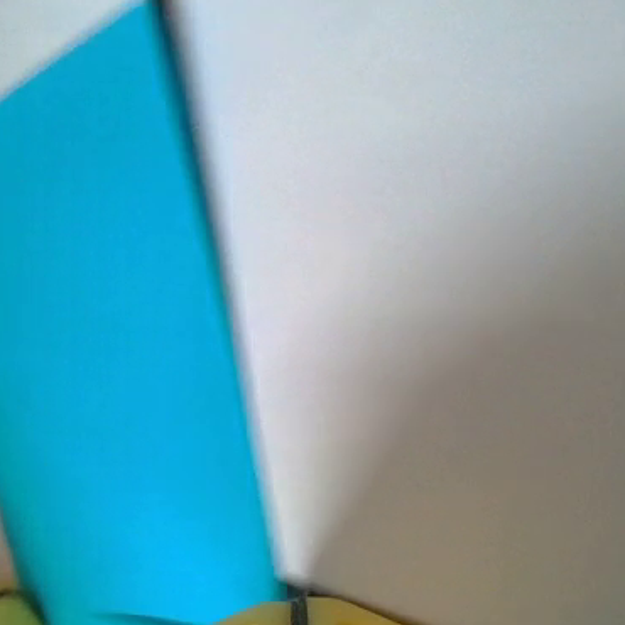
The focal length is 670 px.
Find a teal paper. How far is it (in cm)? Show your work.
Location: (63, 220)
Opposite edges: (30, 81), (161, 619)
Size in pixels = sqrt((161 - 30)^2 + (619 - 81)^2) = 554 px
Physical size: about 9.9 cm
Distance = focal length * physical size / size in pixels = 670 * 9.9 / 554 = 12.0 cm
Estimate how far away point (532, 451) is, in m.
0.068
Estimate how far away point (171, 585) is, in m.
0.119
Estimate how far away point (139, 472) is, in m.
0.118
